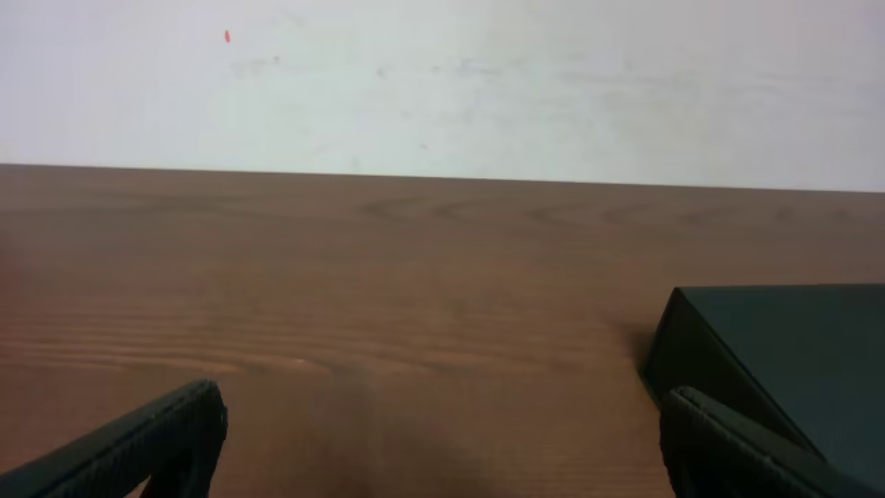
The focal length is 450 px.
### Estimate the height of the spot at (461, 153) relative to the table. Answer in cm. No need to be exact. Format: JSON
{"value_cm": 4}

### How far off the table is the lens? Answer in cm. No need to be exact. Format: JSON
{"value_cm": 25}

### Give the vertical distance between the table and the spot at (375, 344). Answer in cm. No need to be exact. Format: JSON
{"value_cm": 0}

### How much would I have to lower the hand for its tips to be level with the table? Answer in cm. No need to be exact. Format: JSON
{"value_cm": 17}

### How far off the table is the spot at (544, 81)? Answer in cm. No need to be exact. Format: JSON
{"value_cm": 13}

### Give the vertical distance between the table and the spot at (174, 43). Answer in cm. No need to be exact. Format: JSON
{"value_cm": 16}

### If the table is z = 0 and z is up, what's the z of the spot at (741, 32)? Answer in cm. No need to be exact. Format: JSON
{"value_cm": 20}

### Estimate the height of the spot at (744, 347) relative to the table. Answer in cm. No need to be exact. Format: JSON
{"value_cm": 8}

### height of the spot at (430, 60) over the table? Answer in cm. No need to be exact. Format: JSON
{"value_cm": 15}

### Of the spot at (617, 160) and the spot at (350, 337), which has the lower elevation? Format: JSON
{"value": "spot at (350, 337)"}

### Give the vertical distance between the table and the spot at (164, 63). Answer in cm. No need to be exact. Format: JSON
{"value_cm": 13}

